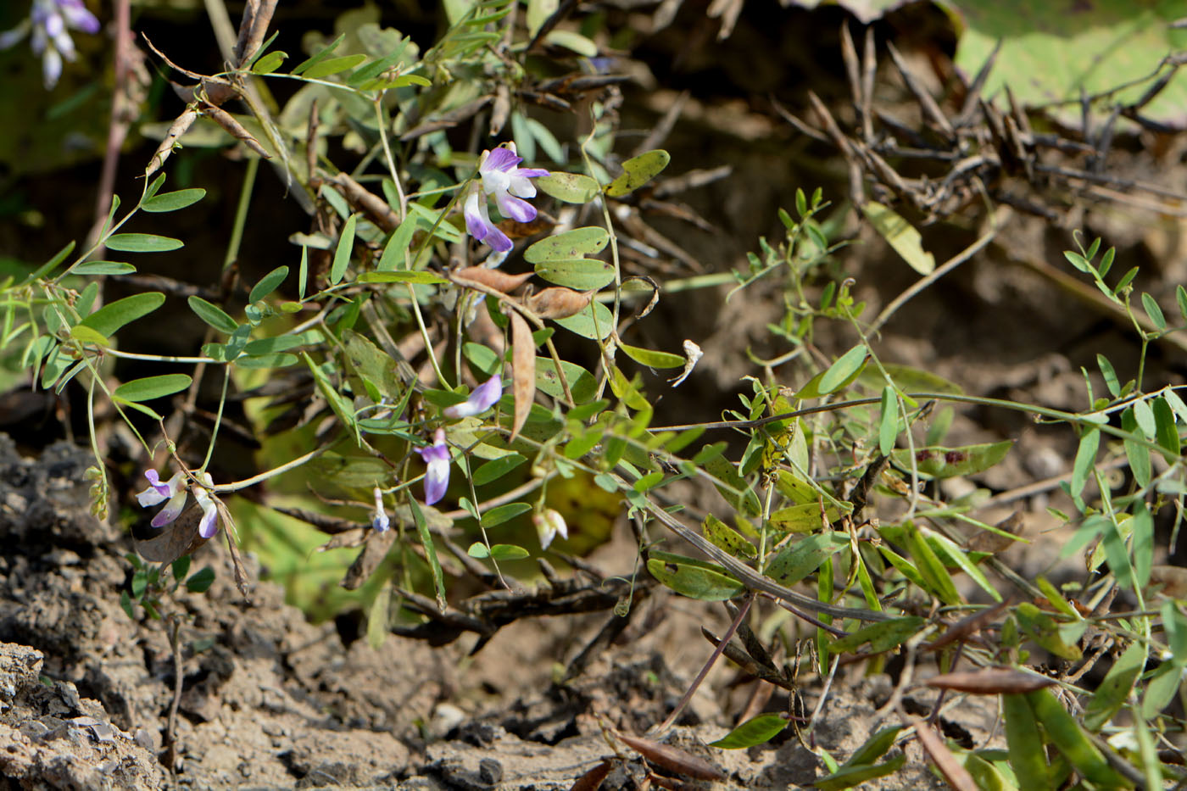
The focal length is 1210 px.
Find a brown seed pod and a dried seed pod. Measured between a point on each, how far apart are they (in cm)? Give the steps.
Brown seed pod: at (489, 278), depth ≈ 22.6 cm
Dried seed pod: at (522, 370), depth ≈ 21.5 cm
Difference across the image ≈ 1.9 cm
Depth difference = 22.6 - 21.5 = 1.1 cm
Distance = √(difference across the image² + depth difference²) = √(1.9² + 1.1²) = 2.2 cm
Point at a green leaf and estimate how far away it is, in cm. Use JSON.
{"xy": [953, 459], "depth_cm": 26.3}
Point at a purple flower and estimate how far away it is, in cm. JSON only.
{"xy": [504, 194], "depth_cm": 24.5}
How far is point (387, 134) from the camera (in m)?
0.318
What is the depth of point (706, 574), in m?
0.240
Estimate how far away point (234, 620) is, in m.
0.318
